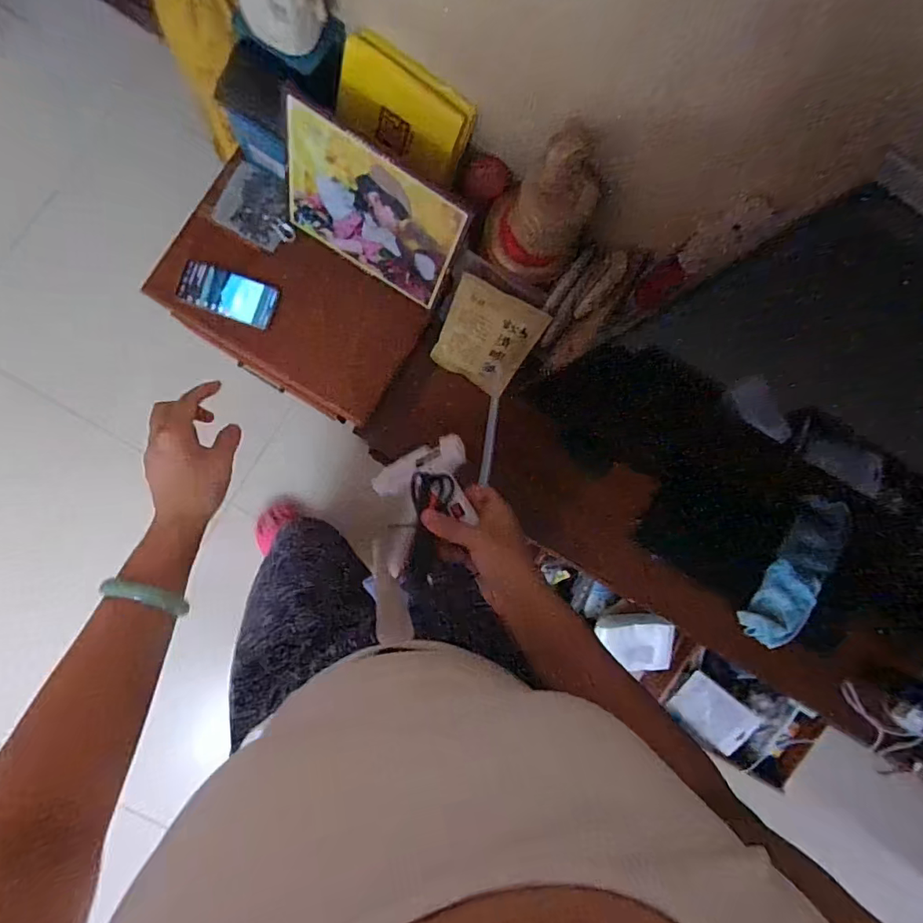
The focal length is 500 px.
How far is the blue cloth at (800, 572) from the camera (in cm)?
102.4
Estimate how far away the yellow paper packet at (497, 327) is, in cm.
91.3
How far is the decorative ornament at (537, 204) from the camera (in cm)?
71.8
